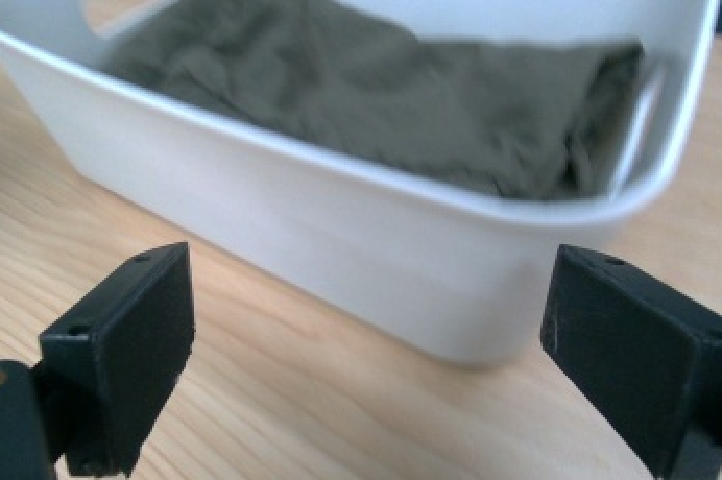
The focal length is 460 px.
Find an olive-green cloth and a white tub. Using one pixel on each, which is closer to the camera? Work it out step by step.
Olive-green cloth: pixel (485, 115), depth ~ 22.2 cm
White tub: pixel (426, 255), depth ~ 12.7 cm
Comparison: 12.7 < 22.2
Closer: white tub
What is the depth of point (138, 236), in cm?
22.9
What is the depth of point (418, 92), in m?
0.256
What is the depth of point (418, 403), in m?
0.168
